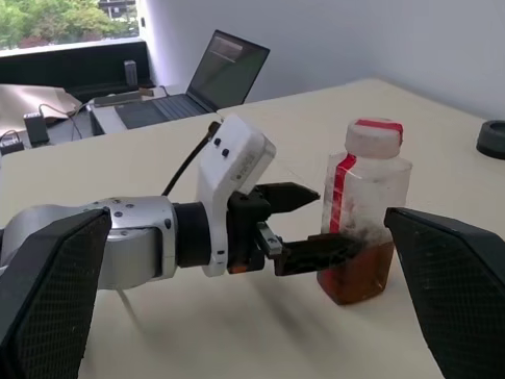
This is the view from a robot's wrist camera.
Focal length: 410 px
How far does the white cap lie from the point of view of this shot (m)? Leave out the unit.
0.280
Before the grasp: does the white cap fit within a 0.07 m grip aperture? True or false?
true
